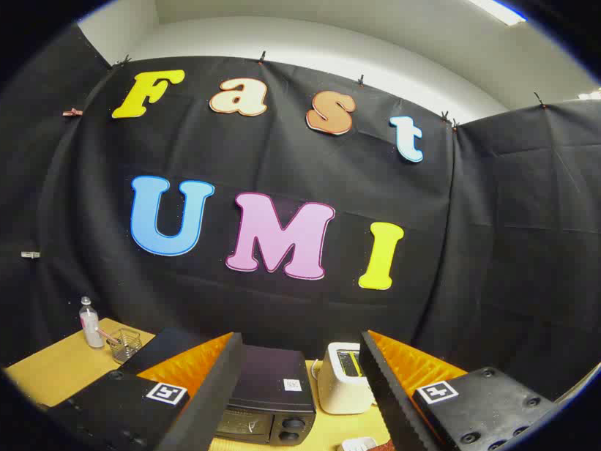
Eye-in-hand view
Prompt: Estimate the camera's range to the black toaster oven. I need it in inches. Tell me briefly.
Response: The camera is 10.7 inches from the black toaster oven.

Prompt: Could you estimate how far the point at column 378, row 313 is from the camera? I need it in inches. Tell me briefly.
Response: Somewhere near 36.6 inches.

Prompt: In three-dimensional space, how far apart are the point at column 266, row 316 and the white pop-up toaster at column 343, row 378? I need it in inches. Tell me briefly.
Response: 18.8 inches or so.

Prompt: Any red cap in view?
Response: No

